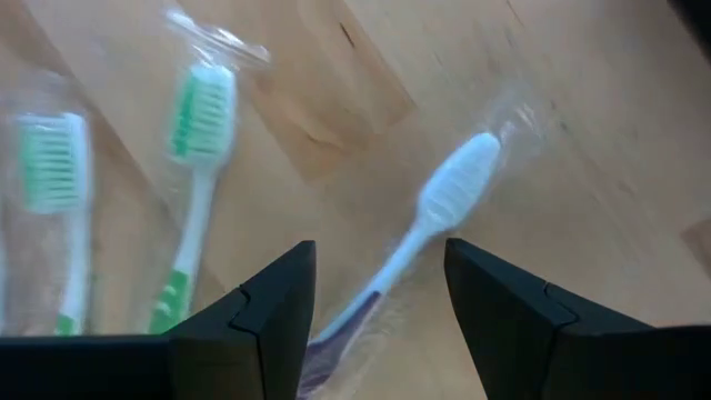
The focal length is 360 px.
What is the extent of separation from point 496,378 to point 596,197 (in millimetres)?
66

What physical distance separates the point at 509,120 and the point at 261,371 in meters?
0.097

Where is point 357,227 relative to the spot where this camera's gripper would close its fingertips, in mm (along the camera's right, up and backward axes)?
(-9, 9, -4)

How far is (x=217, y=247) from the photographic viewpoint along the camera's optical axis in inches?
4.56

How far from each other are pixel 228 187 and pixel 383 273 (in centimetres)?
5.6

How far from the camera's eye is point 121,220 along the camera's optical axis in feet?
0.387

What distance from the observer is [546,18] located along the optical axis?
0.110 meters

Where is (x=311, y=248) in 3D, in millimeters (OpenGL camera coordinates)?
(-12, -14, -100)

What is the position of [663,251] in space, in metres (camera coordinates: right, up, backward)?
(0.093, -0.016, -0.107)

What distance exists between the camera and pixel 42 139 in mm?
115

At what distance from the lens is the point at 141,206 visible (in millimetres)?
118

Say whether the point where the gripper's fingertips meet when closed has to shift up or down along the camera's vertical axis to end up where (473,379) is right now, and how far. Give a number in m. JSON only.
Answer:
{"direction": "down", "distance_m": 0.039}

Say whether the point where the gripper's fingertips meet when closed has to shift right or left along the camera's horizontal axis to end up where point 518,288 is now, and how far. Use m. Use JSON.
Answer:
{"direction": "right", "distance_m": 0.023}

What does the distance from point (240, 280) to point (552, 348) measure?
0.090m

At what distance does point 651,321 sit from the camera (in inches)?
4.30

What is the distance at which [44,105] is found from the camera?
0.119 meters

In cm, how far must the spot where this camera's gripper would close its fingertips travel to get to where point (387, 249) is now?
0.4

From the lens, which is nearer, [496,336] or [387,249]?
[496,336]

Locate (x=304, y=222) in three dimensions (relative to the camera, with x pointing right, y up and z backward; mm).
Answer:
(-15, -8, -115)

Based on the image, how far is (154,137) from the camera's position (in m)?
0.117

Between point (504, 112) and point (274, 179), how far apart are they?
0.075m

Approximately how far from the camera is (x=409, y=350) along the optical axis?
4.44 inches

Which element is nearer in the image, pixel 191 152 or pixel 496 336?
pixel 496 336

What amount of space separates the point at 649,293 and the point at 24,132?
0.668 ft
